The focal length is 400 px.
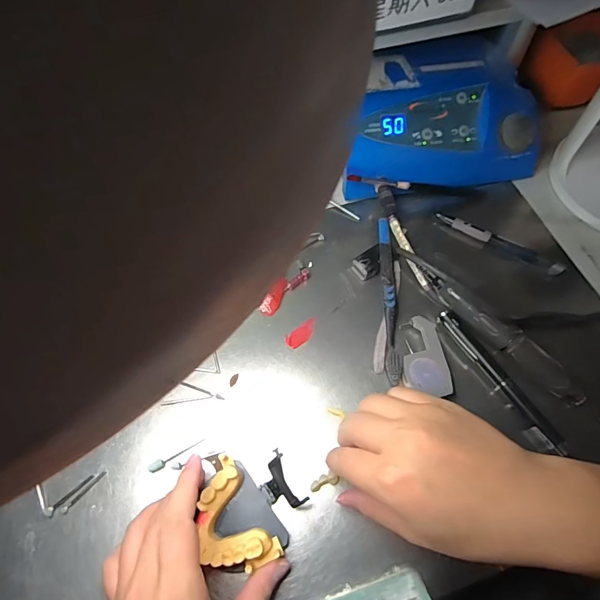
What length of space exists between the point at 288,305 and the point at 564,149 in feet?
1.164

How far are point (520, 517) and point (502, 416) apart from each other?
0.157 meters

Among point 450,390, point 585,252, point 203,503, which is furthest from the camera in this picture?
point 585,252

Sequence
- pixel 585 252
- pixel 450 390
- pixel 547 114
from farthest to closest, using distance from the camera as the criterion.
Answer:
pixel 547 114
pixel 585 252
pixel 450 390

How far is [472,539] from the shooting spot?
198 millimetres

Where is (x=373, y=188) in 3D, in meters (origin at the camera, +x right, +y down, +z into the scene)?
(0.080, -0.119, 0.443)

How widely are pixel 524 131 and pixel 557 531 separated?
404 millimetres

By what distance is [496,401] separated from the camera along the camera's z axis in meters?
0.343

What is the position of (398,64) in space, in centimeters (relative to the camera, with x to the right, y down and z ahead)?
(10.6, -25.1, 45.2)

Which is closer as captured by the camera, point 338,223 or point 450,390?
point 450,390

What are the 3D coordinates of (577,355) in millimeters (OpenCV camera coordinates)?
(247, 51, 350)

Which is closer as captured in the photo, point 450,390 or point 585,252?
point 450,390

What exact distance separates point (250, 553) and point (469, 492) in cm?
14.8

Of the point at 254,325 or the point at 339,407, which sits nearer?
the point at 339,407

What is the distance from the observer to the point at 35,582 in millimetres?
267

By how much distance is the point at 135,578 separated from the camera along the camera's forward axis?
0.215 m

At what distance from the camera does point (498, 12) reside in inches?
16.08

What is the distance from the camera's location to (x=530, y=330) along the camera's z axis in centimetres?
36.1

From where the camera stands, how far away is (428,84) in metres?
0.436

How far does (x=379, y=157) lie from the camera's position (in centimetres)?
42.6

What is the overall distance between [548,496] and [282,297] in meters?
0.261

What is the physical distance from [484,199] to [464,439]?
0.331 metres

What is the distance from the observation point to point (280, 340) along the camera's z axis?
14.42 inches
